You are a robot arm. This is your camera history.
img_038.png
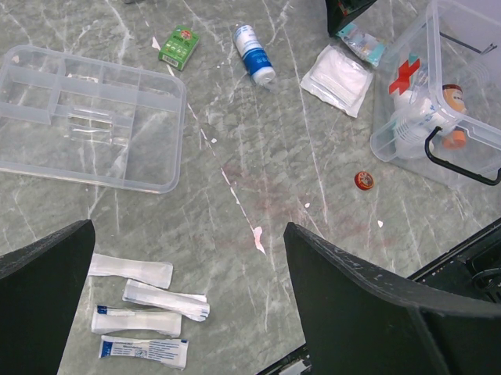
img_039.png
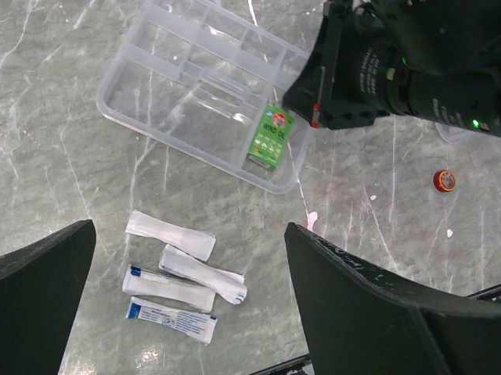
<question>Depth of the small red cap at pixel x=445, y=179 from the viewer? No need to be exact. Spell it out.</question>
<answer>Thirty-nine centimetres.</answer>
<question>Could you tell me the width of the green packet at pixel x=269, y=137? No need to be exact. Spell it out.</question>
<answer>Three centimetres.</answer>
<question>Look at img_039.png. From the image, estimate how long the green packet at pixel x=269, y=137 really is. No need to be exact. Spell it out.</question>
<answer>Seven centimetres.</answer>
